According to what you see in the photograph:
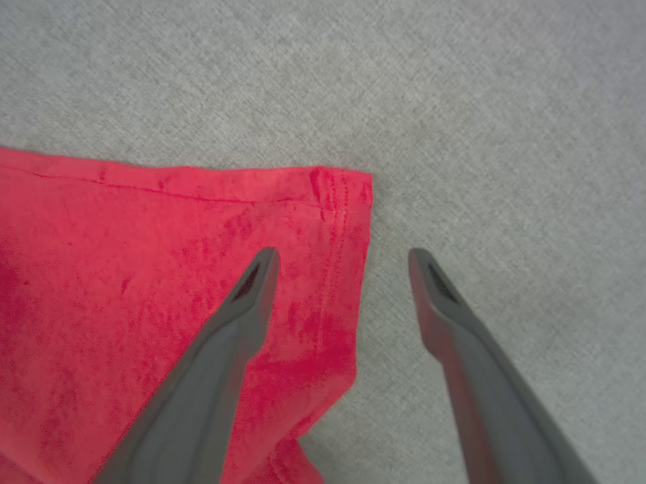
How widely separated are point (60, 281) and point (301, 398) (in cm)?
11.8

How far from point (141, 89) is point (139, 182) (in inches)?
1.49

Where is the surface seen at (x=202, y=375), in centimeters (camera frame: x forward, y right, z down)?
(6.7, -2.4, 2.7)

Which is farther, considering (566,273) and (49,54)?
(566,273)

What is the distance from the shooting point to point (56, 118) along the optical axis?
0.137m

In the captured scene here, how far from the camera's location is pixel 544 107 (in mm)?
149

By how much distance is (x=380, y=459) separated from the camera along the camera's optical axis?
171 mm

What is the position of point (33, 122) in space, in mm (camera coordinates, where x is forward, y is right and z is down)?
(137, -119, -49)

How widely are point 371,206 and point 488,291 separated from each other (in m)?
0.074

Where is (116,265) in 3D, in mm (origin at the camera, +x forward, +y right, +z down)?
(145, -89, 10)

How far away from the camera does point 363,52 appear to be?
139mm

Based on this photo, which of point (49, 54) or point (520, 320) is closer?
point (49, 54)

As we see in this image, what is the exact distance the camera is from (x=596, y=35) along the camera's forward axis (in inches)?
5.87

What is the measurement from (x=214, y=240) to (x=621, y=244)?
0.204 m

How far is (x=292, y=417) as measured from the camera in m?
0.157

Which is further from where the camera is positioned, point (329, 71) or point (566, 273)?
point (566, 273)

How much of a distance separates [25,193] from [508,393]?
0.185 metres

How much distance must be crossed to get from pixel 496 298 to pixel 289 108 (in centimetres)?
13.2

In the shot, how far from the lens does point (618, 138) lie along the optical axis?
0.509ft

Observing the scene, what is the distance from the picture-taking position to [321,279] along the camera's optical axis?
0.149 meters

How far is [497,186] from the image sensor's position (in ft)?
0.496
